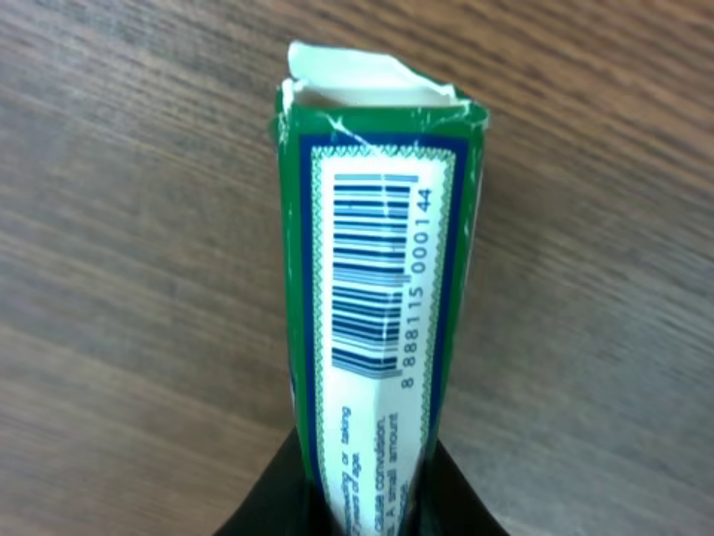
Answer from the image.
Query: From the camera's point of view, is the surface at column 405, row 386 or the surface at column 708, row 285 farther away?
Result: Probably the surface at column 708, row 285.
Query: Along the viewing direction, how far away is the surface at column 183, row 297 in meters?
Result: Roughly 0.102 m from the viewpoint.
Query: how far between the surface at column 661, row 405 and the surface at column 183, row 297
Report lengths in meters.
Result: 0.106 m or so.
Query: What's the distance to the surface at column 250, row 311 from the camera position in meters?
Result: Estimated at 0.102 m.
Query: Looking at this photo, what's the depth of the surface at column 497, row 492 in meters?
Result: Its depth is about 0.110 m.
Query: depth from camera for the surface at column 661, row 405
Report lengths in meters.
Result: That's 0.104 m.
